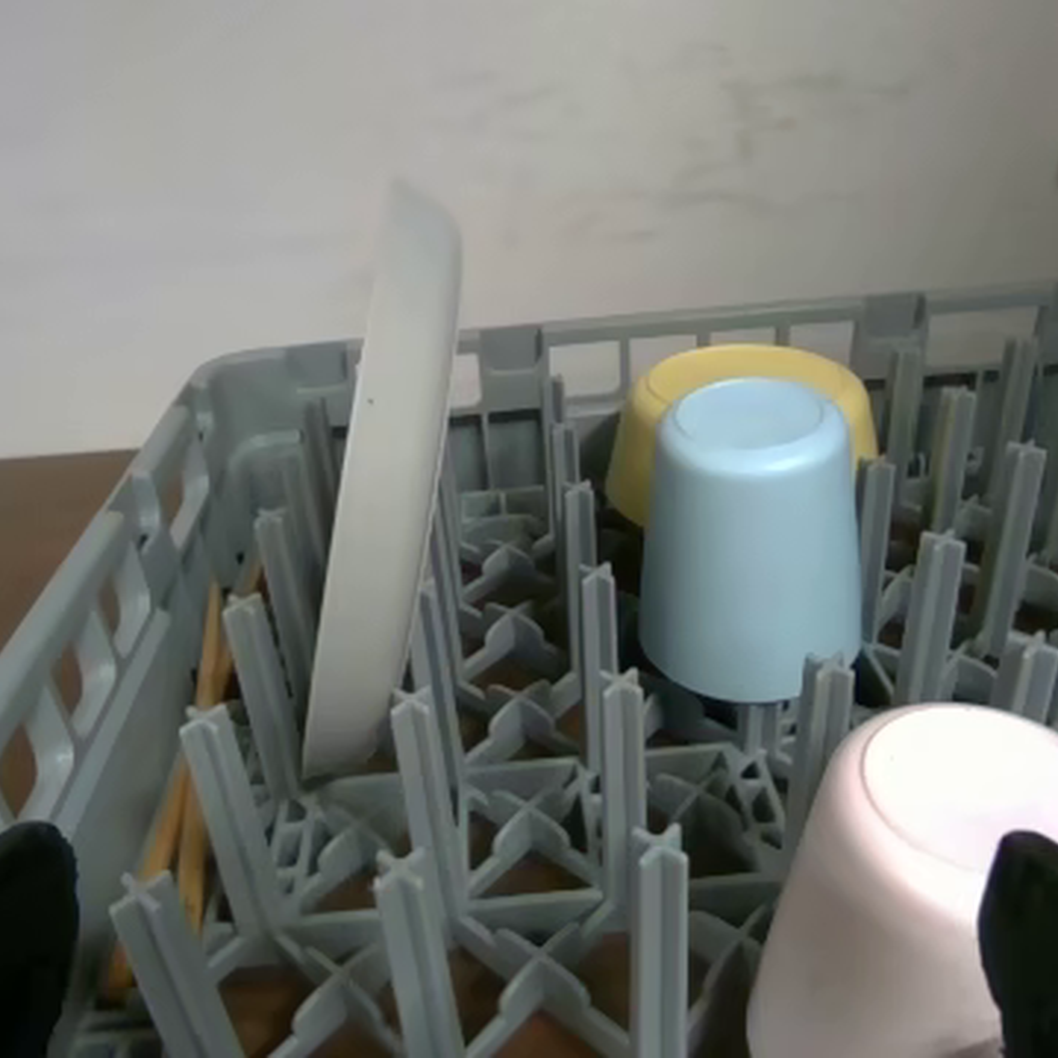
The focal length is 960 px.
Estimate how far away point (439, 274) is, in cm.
24.0
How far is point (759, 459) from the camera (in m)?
0.270
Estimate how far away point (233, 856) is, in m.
0.258
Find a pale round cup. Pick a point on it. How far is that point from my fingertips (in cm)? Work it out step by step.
Where the fingertips would meet: pixel (521, 876), depth ≈ 9.5 cm
Pale round cup: pixel (750, 542), depth ≈ 27.8 cm
Forward = object depth - fingertip depth = 27.8 - 9.5 = 18.3 cm
Right of the fingertips ≈ 6.6 cm
Down from the fingertips ≈ -3.0 cm
Distance = √(forward² + right² + down²) = √(18.3² + 6.6² + (-3.0)²) = 19.7 cm
